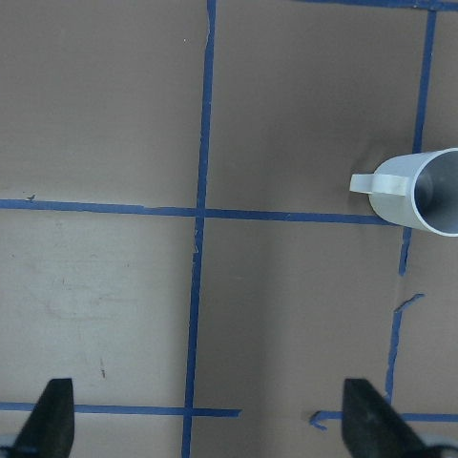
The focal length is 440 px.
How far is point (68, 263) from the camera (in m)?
0.503
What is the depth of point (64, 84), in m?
0.479
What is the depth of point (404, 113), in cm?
49.4
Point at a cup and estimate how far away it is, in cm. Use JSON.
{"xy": [429, 180], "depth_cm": 49.9}
